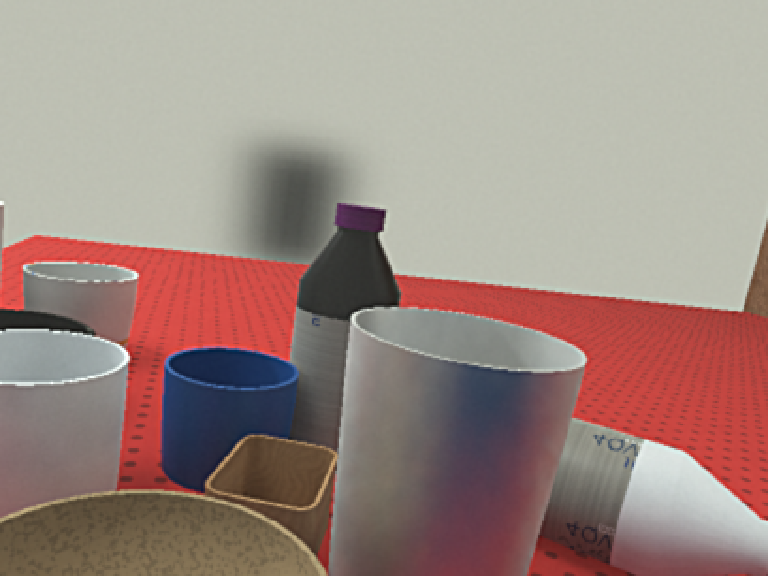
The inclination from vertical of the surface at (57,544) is 20°.
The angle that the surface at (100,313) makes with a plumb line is 5°.
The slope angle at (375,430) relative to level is 87°.
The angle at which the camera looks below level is 9°.
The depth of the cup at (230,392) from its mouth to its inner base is 5.9 cm.
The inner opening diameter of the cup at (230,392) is 7.1 cm.
